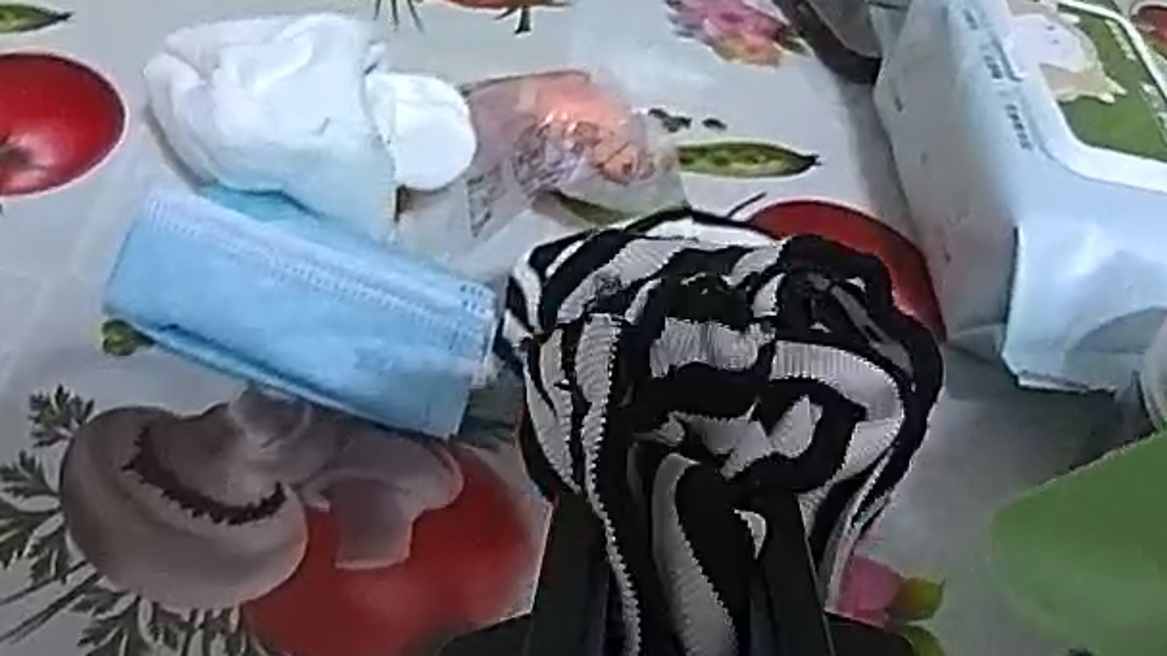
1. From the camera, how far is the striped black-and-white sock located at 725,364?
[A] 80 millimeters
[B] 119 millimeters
[B] 119 millimeters
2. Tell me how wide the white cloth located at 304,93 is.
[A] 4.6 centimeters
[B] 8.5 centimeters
[A] 4.6 centimeters
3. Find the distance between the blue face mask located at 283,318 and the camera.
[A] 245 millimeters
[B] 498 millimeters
[A] 245 millimeters
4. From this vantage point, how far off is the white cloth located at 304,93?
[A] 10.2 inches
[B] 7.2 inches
[A] 10.2 inches
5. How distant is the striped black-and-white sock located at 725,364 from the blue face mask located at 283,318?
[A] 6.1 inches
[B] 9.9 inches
[A] 6.1 inches
